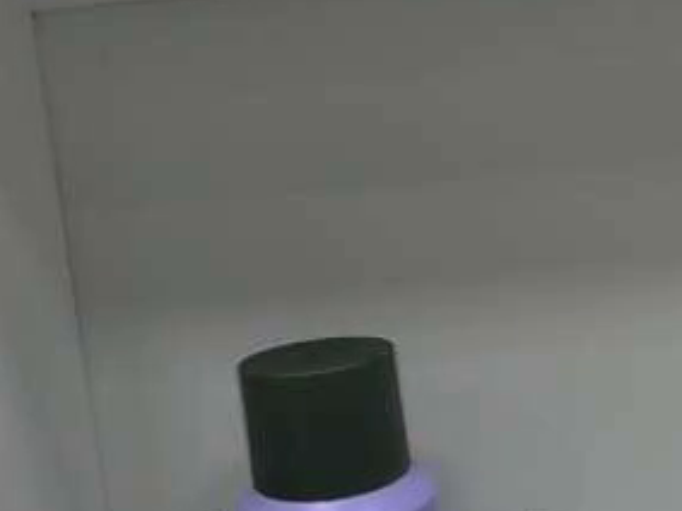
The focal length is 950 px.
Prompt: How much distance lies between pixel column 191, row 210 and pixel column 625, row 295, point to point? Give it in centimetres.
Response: About 11.8 centimetres

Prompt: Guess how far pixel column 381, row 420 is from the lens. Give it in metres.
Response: About 0.194 metres

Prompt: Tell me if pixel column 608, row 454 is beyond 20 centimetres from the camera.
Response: Yes

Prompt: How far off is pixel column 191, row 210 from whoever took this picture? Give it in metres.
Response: About 0.254 metres

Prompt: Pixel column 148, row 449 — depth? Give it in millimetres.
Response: About 260 millimetres

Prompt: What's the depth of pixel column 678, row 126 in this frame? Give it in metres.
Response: About 0.250 metres

